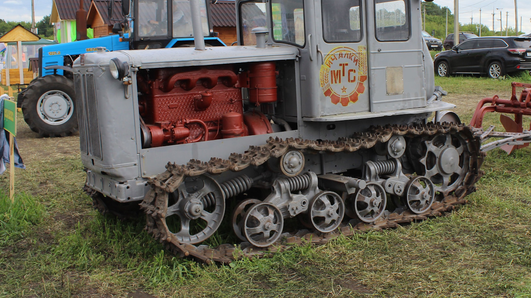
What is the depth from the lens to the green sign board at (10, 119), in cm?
606.6
